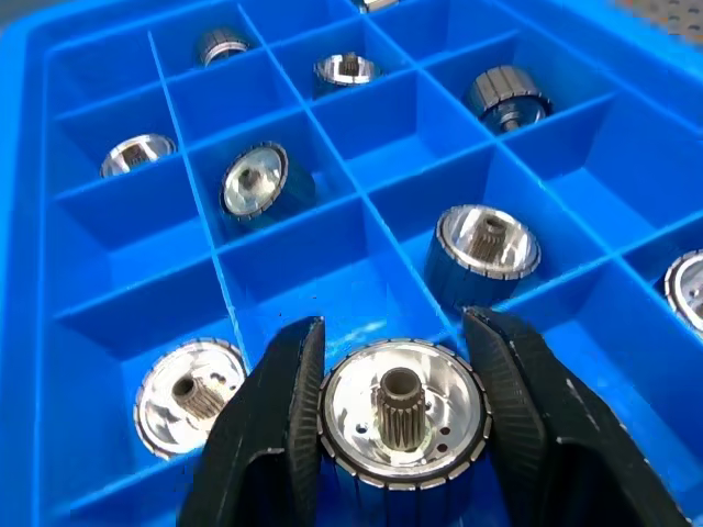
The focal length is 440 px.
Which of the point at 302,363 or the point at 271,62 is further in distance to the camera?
the point at 271,62

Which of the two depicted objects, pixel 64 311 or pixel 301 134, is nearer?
pixel 64 311

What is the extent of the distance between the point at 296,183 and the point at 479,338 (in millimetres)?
96

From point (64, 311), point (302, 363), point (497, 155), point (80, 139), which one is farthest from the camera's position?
point (80, 139)

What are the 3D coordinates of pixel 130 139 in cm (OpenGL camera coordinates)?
(-9.4, 5.5, -18.1)

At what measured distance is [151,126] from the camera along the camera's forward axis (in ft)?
0.641

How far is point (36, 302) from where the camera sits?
118 millimetres

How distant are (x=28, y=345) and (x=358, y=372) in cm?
8.4

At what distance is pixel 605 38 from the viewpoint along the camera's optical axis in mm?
150

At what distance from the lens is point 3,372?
3.76 inches

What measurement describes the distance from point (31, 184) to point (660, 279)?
202 millimetres

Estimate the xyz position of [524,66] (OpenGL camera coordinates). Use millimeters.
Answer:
(75, 89, -187)

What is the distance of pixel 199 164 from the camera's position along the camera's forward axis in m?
0.167

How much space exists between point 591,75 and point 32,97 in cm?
22.0

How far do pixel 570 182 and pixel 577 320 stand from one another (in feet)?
0.208

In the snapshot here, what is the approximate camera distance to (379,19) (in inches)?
8.18

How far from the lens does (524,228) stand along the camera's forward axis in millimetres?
140

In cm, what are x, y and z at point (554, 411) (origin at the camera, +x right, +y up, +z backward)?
(3.1, -2.2, -6.6)

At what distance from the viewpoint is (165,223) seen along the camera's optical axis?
17.9cm

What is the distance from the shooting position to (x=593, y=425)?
64mm

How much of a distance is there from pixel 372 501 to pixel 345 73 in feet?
0.575

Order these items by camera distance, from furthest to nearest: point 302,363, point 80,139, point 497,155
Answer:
point 80,139 > point 497,155 > point 302,363

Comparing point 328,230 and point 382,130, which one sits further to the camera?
point 382,130
